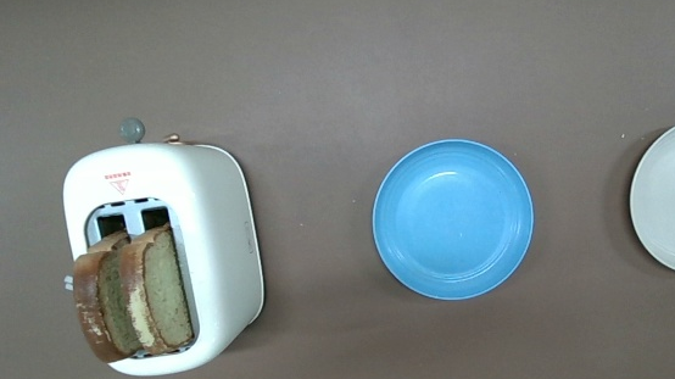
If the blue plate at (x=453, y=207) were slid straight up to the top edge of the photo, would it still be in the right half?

yes

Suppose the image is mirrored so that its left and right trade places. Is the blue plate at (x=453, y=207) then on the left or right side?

left

